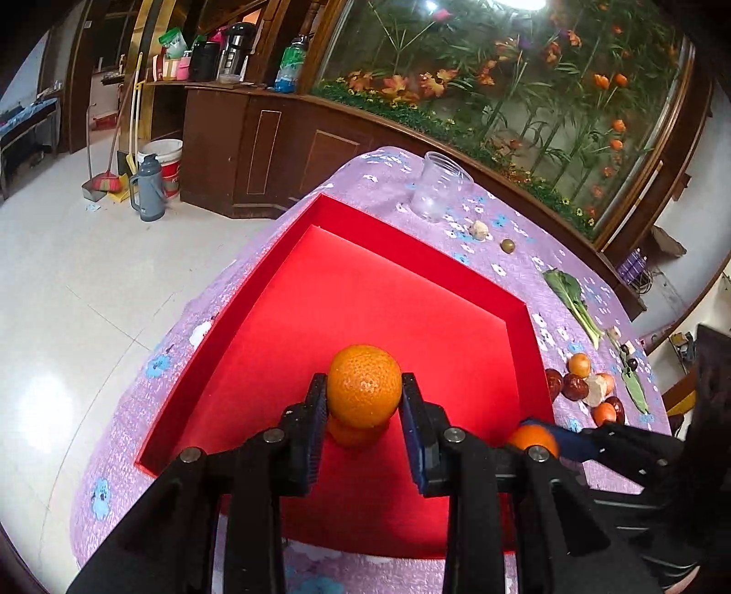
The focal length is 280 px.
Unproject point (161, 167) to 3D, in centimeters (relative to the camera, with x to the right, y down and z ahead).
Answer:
(-107.0, -74.0, 105.1)

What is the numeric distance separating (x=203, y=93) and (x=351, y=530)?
160.7 cm

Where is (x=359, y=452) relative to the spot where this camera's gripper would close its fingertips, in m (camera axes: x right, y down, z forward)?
(-0.002, 0.043, 0.006)

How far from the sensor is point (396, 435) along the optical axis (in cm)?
15.1

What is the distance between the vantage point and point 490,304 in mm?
269

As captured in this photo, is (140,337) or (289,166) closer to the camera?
(140,337)

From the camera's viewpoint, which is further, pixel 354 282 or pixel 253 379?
pixel 354 282

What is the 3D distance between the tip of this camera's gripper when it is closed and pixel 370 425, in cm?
2.9

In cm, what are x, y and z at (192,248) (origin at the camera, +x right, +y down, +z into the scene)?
(-83.7, -28.7, 115.7)

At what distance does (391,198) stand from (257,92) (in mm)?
1120

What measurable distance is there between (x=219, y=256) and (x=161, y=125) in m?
1.117

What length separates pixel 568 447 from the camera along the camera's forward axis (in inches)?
4.76

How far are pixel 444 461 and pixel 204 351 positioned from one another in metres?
0.107

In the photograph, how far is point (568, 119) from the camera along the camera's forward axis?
2.878 feet

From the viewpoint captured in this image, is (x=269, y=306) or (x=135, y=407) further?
(x=269, y=306)

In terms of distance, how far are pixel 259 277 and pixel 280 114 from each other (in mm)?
1334

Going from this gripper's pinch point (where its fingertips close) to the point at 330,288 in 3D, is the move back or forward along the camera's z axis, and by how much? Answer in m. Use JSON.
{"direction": "forward", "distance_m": 0.077}

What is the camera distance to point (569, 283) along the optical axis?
425 millimetres

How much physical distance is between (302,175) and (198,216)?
62.7 cm

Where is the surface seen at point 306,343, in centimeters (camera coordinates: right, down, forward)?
(-3.5, 2.2, 16.9)

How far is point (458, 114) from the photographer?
3.412ft

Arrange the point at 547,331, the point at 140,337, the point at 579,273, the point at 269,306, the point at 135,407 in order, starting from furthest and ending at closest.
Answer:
the point at 140,337 → the point at 579,273 → the point at 547,331 → the point at 269,306 → the point at 135,407

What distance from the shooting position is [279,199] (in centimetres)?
145.0

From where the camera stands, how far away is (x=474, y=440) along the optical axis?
73mm

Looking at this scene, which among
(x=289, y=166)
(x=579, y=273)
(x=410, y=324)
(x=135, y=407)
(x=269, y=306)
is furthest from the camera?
(x=289, y=166)

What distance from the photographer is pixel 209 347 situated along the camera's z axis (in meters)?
0.115

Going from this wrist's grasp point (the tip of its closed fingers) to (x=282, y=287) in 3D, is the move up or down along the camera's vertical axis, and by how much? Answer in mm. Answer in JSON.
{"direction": "up", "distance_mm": 49}
